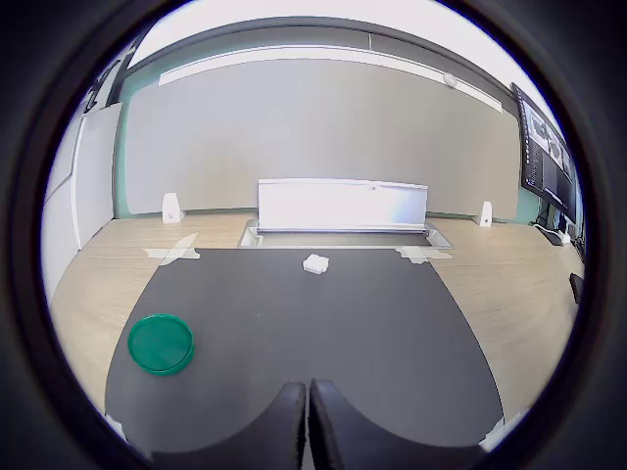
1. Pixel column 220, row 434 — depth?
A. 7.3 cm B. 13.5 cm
B. 13.5 cm
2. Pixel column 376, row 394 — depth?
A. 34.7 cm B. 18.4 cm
B. 18.4 cm
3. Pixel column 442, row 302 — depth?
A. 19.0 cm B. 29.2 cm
B. 29.2 cm
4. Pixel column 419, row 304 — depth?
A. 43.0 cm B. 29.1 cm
B. 29.1 cm
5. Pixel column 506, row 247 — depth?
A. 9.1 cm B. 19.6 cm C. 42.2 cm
C. 42.2 cm
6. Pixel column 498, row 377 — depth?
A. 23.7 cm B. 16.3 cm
B. 16.3 cm
